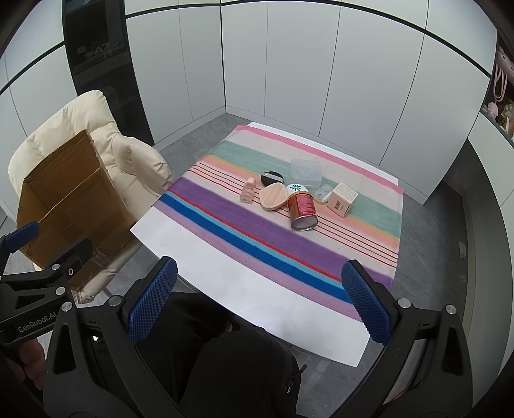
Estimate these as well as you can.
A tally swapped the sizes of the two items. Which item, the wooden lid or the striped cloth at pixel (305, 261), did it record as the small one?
the striped cloth
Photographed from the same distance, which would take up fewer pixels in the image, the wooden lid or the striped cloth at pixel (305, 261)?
the wooden lid
